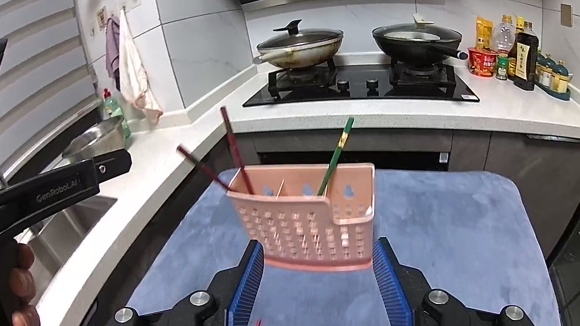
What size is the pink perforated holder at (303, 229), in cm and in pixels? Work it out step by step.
Actual span ≈ 17.8 cm
Edges: (240, 218), (373, 216)
Span in the image = √((373 − 240)² + (218 − 216)²) = 133 px
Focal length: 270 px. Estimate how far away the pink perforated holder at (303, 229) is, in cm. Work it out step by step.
Distance = focal length × actual span ÷ span in the image = 270 × 17.8 ÷ 133 = 36.1 cm
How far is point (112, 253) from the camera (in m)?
0.397
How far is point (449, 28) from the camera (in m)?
0.949
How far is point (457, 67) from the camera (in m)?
0.994
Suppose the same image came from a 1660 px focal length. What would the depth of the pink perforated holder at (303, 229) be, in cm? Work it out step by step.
Distance = focal length × actual span ÷ span in the image = 1660 × 17.8 ÷ 133 = 222.2 cm
